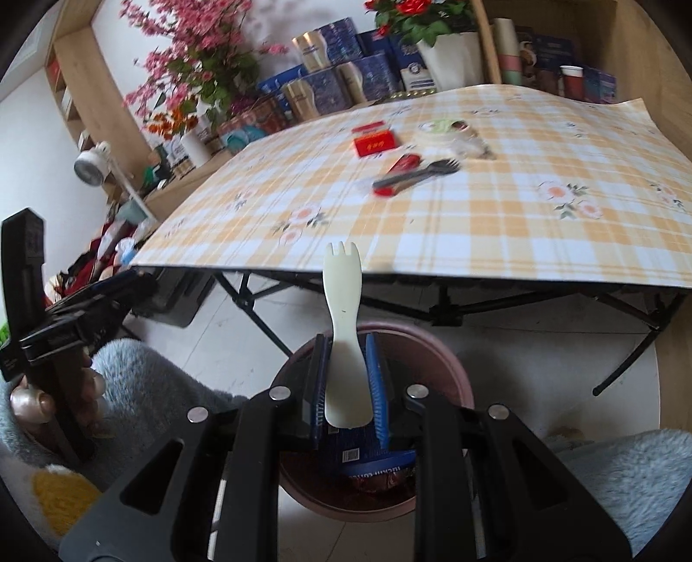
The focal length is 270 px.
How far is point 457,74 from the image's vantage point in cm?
47.1

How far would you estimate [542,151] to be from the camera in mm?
235

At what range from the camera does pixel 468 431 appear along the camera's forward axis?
63 mm

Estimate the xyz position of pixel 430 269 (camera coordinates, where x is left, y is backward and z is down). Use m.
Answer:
(-0.059, -0.181, -0.006)

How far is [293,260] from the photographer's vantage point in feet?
0.784

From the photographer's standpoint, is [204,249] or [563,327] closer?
[204,249]

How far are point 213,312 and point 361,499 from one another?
3.186 feet

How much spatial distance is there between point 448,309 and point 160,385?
40.4 centimetres

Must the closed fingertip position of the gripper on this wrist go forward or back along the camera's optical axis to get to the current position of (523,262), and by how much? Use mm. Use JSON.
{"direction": "forward", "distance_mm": 26}

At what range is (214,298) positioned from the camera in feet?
3.611

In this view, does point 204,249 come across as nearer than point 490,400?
Yes

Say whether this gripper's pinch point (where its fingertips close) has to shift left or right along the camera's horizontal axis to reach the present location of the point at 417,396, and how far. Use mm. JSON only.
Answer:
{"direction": "right", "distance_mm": 20}

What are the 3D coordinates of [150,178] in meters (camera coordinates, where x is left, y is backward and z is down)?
(1.354, -1.378, -0.684)

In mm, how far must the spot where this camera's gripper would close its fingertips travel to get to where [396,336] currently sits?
228

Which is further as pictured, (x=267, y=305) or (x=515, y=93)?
(x=267, y=305)

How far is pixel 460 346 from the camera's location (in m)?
0.615

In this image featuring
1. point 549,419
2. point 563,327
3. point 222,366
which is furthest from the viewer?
point 222,366

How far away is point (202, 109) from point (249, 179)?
1.017 meters

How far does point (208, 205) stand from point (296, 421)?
0.499 metres

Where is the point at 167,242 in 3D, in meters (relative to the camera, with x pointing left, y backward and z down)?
(0.339, -0.421, -0.066)

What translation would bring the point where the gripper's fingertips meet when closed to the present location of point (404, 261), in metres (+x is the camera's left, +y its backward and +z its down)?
(-0.042, -0.064, -0.048)

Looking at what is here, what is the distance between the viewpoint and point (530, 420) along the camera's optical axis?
424mm

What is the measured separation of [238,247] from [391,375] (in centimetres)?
25.8

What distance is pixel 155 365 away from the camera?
0.279m

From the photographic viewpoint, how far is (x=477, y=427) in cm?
6.4

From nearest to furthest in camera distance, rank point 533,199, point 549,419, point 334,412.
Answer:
point 334,412 → point 533,199 → point 549,419

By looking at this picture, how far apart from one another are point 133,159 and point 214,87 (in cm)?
110.0
